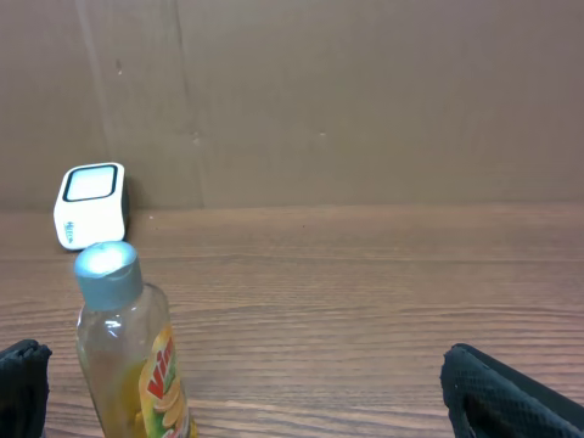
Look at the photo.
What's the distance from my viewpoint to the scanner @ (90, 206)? Approximately 50.8 cm
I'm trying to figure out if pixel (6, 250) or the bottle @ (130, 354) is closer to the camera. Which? The bottle @ (130, 354)
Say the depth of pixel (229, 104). Approximately 57.0 cm
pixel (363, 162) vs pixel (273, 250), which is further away Pixel (363, 162)
